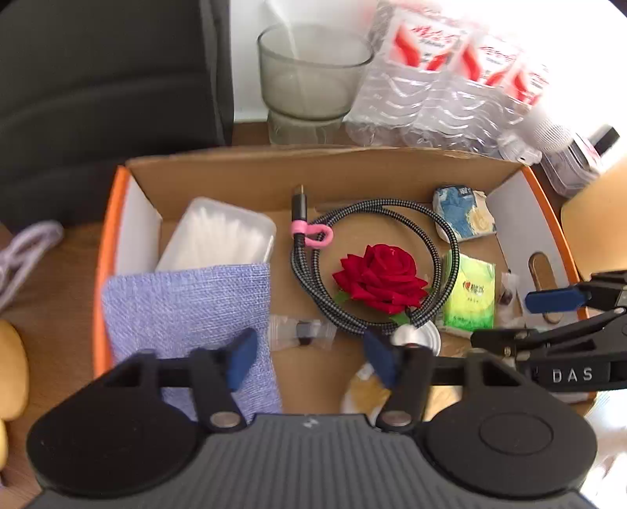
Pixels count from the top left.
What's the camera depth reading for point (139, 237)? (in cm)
It's 16.6 cm away.
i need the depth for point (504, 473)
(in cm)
About 3.5 cm.
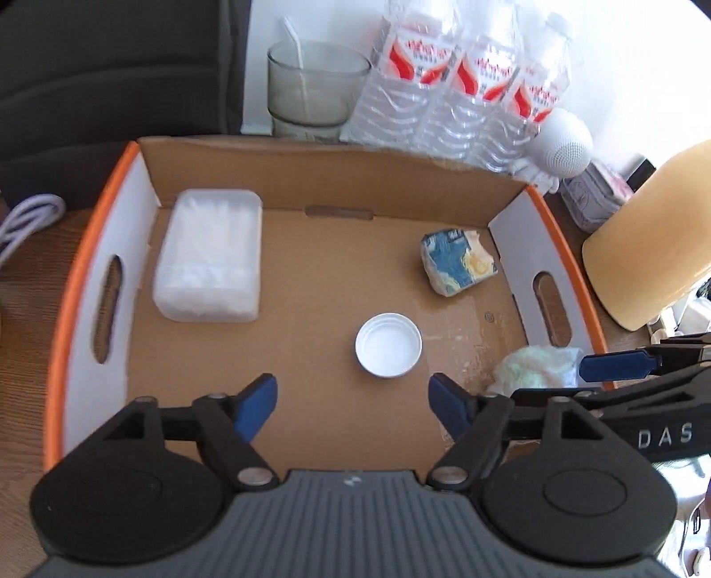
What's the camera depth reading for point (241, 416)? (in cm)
It's 10.3 cm away.
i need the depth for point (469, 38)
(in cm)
About 20.1 cm.
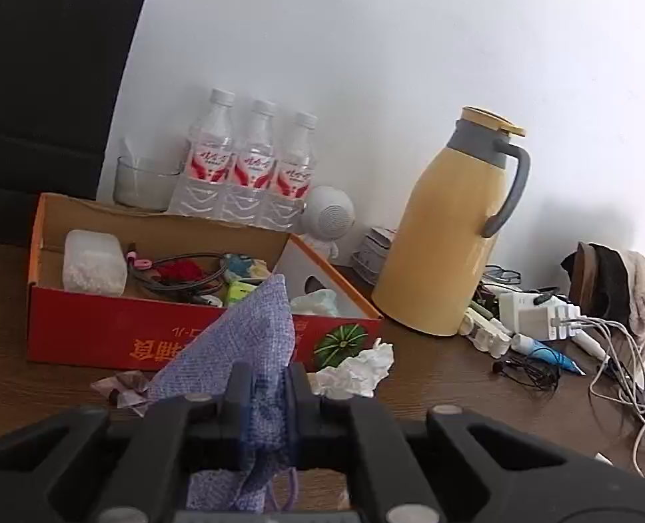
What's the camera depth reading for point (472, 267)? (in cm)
It's 66.4 cm away.
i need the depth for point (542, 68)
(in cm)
About 87.6 cm.
